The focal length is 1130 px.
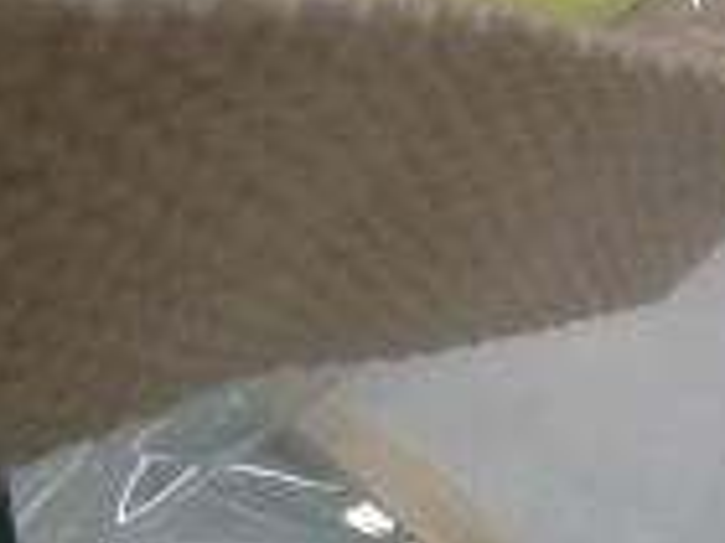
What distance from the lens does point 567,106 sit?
5.7 centimetres

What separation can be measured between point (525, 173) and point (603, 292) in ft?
0.09

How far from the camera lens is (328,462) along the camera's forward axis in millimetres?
184

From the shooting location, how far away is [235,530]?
174 millimetres

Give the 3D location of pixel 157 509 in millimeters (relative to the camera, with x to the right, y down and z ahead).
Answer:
(-31, 37, 174)

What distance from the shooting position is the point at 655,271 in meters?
0.08

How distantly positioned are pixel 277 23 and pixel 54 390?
0.79 inches

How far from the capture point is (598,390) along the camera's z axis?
0.695 ft

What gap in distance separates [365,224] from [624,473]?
0.500ft

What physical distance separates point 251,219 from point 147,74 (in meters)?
0.02

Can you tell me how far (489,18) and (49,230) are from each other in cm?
2.1

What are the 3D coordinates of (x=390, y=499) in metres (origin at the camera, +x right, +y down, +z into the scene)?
(0.005, 0.037, 0.180)

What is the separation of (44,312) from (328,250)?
1.6cm

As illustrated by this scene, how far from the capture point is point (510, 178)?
6.0cm

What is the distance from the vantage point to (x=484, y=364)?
0.21 m

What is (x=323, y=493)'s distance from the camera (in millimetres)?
181

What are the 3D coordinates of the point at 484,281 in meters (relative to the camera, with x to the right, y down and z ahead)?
(0.007, 0.001, 0.068)

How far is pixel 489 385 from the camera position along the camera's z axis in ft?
0.69
